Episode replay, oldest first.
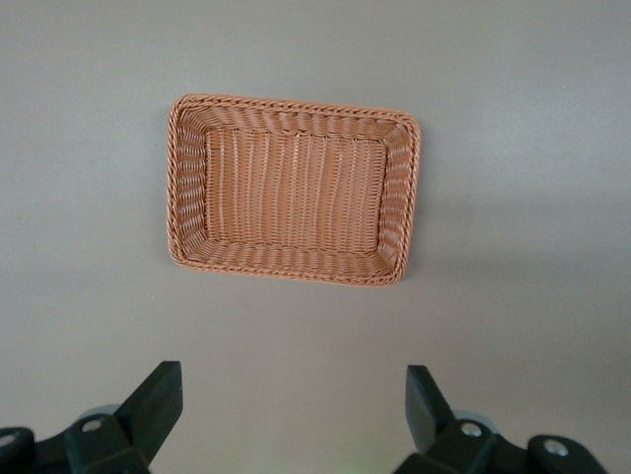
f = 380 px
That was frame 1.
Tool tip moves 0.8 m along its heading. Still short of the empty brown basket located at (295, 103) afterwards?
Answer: no
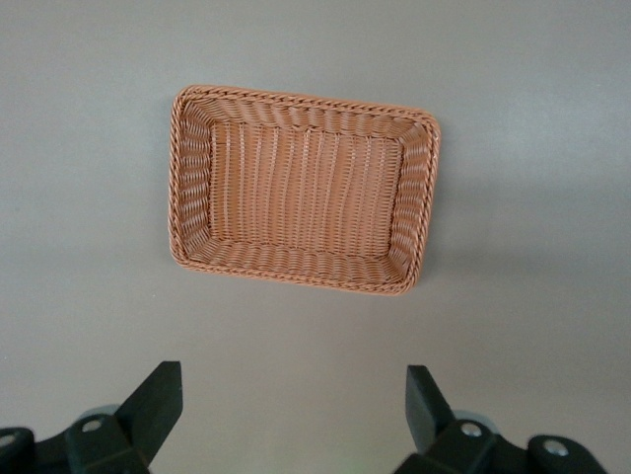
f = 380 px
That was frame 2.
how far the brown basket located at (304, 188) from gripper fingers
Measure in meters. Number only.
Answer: 0.415
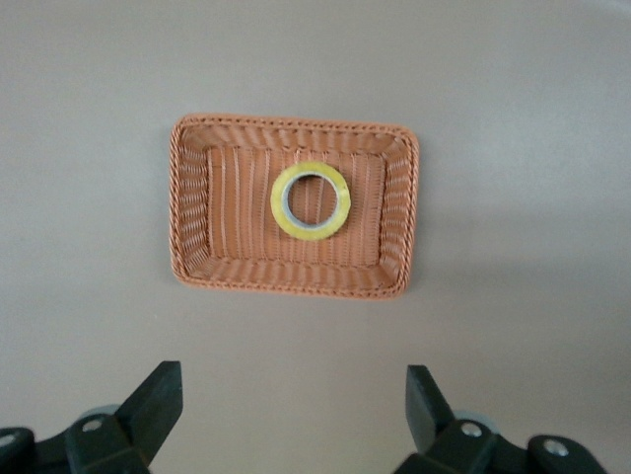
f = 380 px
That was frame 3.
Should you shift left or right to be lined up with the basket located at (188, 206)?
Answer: left
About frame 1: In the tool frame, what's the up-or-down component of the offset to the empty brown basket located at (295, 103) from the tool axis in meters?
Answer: up: 0.214
